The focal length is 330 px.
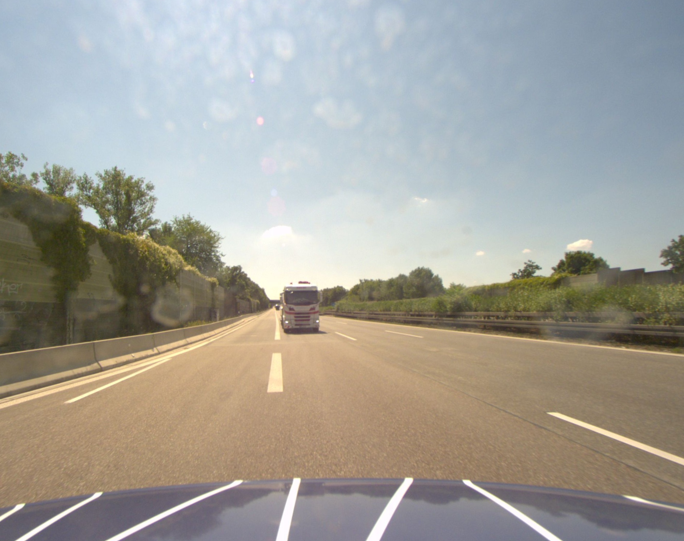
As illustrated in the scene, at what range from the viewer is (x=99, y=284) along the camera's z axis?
10942 millimetres

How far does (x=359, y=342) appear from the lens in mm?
15923

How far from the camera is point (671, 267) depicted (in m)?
37.2

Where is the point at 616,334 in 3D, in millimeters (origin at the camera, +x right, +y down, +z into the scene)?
(6167, 1523, 8402)

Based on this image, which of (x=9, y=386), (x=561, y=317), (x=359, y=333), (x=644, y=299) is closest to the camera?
(x=9, y=386)

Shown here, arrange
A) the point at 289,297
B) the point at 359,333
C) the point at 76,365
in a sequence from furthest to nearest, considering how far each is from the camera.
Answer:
1. the point at 289,297
2. the point at 359,333
3. the point at 76,365

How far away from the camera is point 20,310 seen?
760 centimetres

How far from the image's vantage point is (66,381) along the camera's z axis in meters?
6.94

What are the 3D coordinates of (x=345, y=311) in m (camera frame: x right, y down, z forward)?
(0.15, 7.16, 56.75)

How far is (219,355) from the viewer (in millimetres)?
12011

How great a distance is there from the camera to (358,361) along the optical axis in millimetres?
10089

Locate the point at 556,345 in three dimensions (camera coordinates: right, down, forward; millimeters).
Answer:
(7830, 2890, 13289)

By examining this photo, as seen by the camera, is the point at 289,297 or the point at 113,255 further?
the point at 289,297

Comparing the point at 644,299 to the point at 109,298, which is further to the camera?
the point at 644,299

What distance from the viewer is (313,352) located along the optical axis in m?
12.5

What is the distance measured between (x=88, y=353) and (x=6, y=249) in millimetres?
3274

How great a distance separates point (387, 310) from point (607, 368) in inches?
1122

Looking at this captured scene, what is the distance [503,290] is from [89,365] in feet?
170

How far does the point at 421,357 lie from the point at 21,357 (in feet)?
37.9

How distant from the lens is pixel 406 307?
31.3 m

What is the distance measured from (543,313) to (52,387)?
18419mm

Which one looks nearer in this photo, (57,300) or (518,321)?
(57,300)

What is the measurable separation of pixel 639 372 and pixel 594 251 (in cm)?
4401
